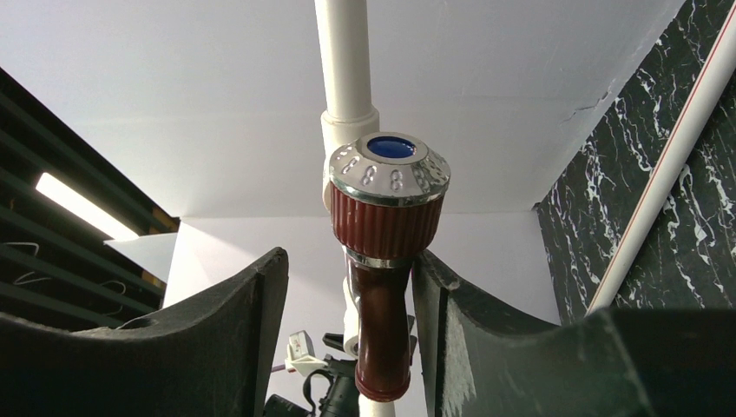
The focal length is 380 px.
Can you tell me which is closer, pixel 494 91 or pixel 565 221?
pixel 494 91

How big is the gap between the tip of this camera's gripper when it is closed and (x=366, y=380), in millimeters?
45

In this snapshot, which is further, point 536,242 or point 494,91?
point 536,242

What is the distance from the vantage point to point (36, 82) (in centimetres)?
61.0

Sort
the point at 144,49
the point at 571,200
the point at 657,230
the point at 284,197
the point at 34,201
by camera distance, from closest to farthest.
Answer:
the point at 657,230 → the point at 144,49 → the point at 571,200 → the point at 284,197 → the point at 34,201

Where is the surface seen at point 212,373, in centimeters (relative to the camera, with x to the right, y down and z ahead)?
(-3.1, 3.2, 7.5)

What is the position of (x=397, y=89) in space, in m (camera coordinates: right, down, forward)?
(0.048, -0.204, 0.622)

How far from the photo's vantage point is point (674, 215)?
46.3 centimetres

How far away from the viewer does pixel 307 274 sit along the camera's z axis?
0.942 metres

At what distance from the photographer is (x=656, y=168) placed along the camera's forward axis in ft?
1.503

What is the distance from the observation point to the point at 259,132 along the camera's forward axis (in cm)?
70.6

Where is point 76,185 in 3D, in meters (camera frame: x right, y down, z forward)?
(-1.745, -0.161, 2.224)

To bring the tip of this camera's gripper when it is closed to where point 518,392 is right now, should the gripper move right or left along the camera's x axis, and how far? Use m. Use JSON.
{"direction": "right", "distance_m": 0.030}

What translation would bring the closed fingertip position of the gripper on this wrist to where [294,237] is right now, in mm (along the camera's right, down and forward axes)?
(-186, 48, 837)

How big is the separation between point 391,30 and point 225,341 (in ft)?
1.737

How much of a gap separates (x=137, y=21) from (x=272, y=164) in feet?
1.156

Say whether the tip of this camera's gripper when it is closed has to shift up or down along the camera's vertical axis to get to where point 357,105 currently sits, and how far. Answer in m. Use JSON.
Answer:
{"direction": "up", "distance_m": 0.075}

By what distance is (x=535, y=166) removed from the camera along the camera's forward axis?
0.794 meters

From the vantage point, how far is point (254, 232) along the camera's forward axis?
1.003 meters

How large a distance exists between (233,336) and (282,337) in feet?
2.821

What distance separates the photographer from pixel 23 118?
6.014 feet

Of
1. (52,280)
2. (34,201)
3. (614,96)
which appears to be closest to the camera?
(614,96)

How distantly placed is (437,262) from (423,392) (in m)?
0.782

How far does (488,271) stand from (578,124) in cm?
40.1

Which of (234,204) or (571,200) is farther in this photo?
(234,204)

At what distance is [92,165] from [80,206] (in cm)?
28.2

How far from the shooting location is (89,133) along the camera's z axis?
72.3 centimetres
